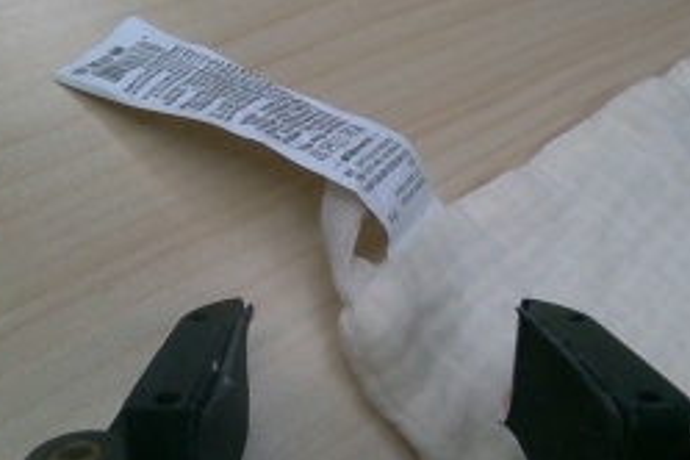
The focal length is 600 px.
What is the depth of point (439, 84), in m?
0.17
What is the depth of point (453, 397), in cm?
12.1
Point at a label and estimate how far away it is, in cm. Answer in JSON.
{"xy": [256, 112], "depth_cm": 13.7}
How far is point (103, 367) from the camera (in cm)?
10.8
